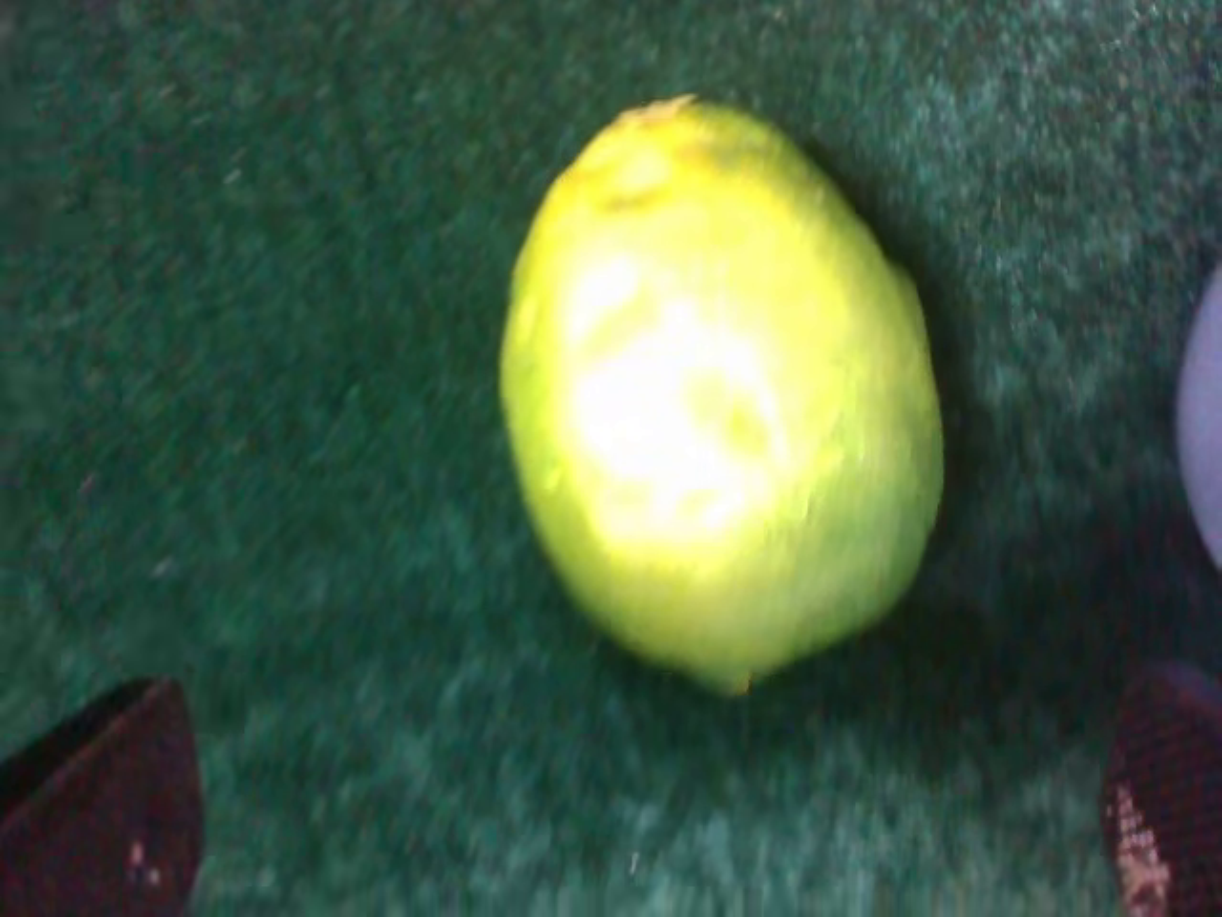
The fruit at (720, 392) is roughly 6.1 centimeters across.
